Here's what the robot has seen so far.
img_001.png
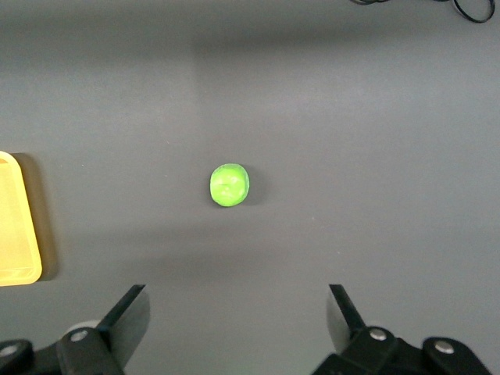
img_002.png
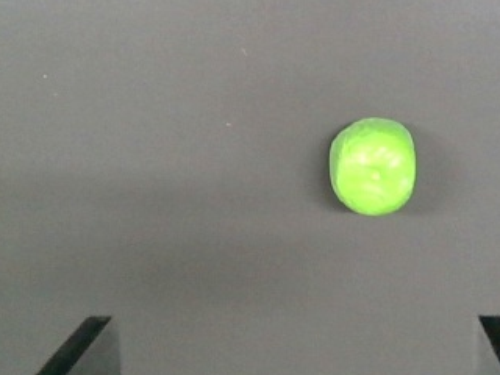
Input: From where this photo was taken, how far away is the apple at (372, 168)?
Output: approximately 446 mm
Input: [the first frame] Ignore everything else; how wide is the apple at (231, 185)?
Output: approximately 69 mm
